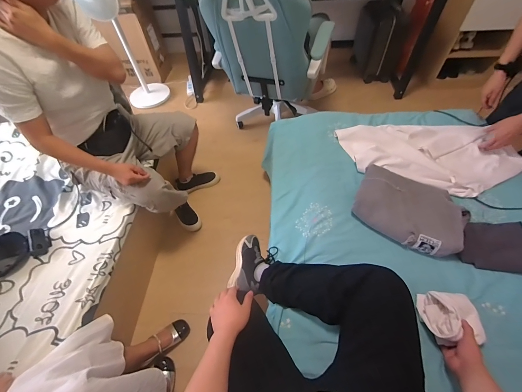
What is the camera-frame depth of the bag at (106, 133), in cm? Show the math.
Opposite edges: (125, 117), (90, 154)
True size across the line of sight: about 21.3 cm
Size in the image = sqrt((125 - 90)^2 + (154 - 117)^2) = 51 px
Focal length: about 250 px
Distance from the camera = focal length * true size / size in the image = 250 * 21.3 / 51 = 104.4 cm
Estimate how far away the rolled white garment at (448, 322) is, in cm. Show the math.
Opposite edges: (419, 317), (479, 317)
True size across the line of sight: about 16.8 cm
Size in the image = 479 - 419 = 60 px
Distance from the camera = focal length * true size / size in the image = 250 * 16.8 / 60 = 70.0 cm
